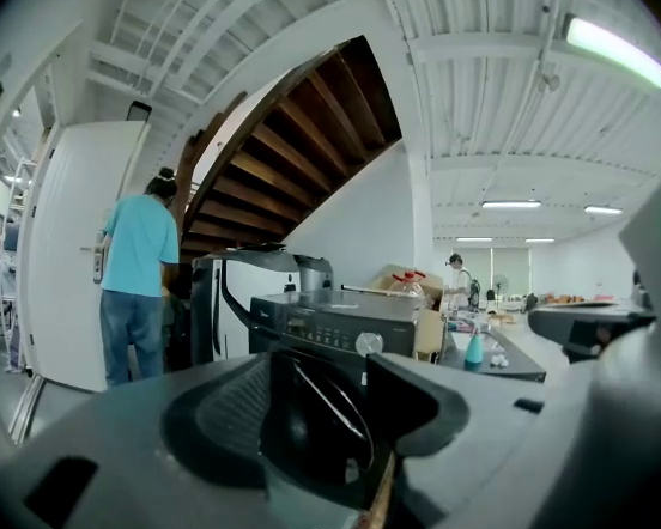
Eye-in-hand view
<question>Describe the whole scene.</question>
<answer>This is a wide, distorted view of a large white indoor space with a ribbed ceiling and long bright lights. A person stands with their back to the camera on the left, near a staircase, and a dark appliance with a control panel sits in the middle. On the right, the room opens up to cluttered tables and another person in the background.</answer>
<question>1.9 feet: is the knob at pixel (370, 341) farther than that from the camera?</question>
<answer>No</answer>
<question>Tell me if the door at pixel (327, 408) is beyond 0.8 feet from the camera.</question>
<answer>Yes</answer>
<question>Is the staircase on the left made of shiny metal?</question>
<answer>No, the staircase looks like it's made of dark brown wood.</answer>
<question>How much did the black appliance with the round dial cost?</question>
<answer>Can't tell from the photo.</answer>
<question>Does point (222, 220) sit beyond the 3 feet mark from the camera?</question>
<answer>Yes</answer>
